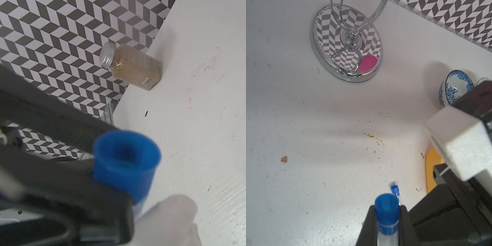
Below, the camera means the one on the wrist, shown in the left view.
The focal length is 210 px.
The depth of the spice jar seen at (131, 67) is 15.2 inches.
